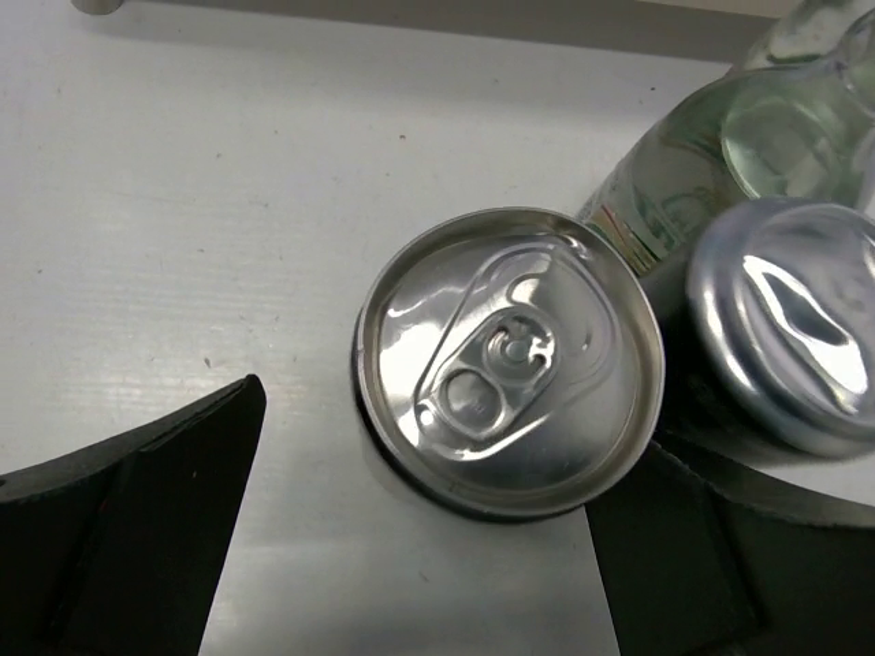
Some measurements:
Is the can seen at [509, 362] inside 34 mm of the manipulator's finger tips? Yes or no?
no
